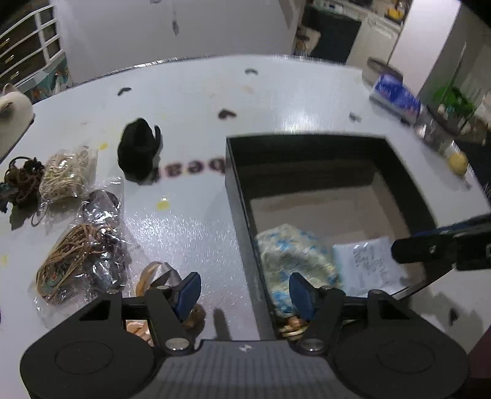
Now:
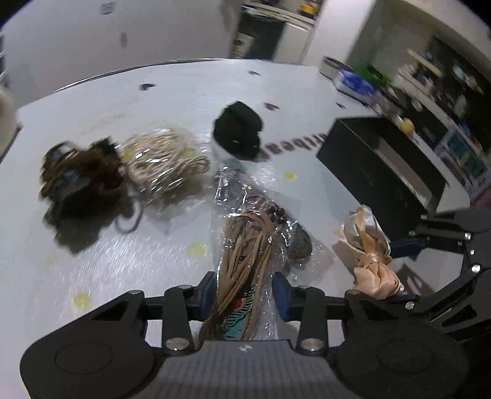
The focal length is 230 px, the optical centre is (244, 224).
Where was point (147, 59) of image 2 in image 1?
[200, 47]
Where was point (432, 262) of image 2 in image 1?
hidden
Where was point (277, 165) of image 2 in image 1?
[159, 191]
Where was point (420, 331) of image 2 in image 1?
on the gripper
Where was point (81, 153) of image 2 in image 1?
[13, 171]
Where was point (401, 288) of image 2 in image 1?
hidden
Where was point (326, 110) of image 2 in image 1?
[319, 121]
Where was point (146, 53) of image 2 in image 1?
[199, 41]
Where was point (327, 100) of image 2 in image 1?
[338, 109]
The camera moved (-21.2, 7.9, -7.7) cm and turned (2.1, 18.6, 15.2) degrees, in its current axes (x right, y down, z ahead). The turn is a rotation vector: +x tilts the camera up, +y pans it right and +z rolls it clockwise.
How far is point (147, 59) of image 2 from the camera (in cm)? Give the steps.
Match in image 1: (200, 47)
Lens distortion: too large to triangulate
Depth by eye ≈ 78.4 cm
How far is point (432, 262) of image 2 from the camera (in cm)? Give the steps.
Match in image 1: hidden, so can't triangulate
Depth by eye ≈ 26.1 cm
